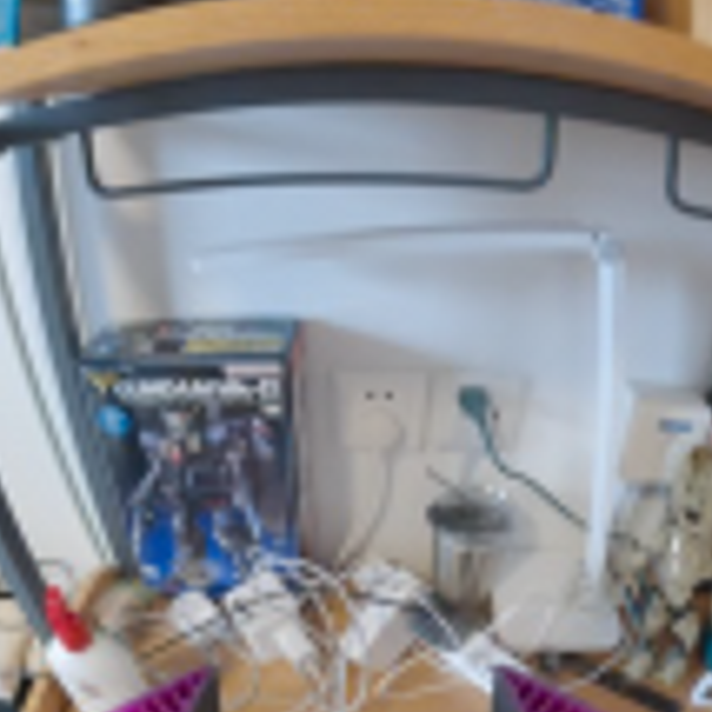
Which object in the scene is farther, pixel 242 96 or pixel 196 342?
pixel 196 342

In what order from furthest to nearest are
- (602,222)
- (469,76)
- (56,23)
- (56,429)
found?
(56,429)
(602,222)
(469,76)
(56,23)

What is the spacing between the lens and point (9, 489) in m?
0.651

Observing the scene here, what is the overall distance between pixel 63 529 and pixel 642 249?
29.33 inches

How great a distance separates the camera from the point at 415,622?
0.472 metres

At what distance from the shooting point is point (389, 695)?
0.486m

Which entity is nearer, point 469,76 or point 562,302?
point 469,76

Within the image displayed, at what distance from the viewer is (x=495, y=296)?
51.1 cm

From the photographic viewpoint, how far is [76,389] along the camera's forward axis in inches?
20.84

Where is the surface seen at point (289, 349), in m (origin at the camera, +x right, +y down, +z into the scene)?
(-0.054, -0.006, 0.476)

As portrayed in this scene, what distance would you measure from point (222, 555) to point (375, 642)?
7.29 inches

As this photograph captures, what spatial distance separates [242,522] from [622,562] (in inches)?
15.38

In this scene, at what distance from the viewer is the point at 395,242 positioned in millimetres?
441

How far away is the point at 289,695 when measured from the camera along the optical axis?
1.595 feet

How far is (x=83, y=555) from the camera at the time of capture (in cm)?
69.1

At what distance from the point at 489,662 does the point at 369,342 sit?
0.317 metres

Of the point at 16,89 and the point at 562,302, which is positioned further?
the point at 562,302

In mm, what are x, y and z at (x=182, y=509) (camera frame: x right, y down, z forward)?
(-169, 145, 536)

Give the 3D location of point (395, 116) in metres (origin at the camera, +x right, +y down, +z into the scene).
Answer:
(0.033, -0.198, 0.449)

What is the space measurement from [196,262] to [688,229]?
429mm

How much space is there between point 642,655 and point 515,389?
30.1 centimetres

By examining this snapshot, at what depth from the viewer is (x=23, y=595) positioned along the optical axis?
397mm

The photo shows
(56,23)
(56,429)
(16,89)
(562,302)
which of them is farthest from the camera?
(56,429)
